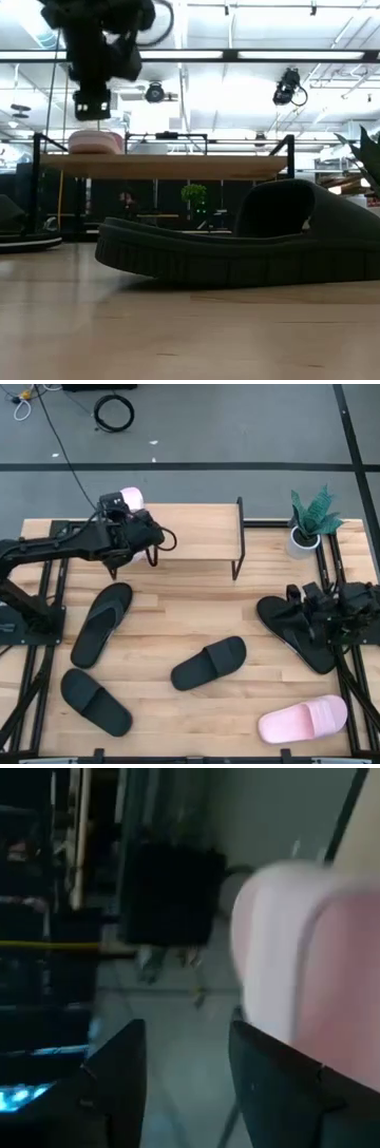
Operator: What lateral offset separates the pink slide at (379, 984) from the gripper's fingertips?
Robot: That's 78 millimetres to the right.
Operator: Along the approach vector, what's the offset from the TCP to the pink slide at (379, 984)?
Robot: I'd say 37 millimetres.
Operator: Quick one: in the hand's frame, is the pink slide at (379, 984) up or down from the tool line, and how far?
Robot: Target offset 3 millimetres up.
